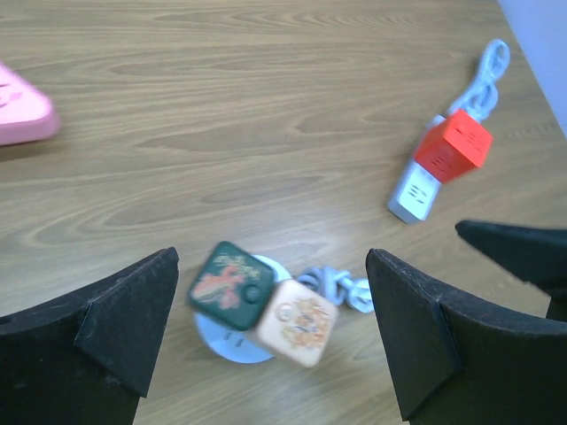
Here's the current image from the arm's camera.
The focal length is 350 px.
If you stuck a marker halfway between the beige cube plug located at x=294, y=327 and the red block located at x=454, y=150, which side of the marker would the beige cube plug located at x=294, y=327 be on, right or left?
Left.
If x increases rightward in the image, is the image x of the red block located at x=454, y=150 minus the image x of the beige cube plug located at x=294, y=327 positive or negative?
Positive.
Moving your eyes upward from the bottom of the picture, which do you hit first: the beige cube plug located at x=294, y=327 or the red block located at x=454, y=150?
The beige cube plug.
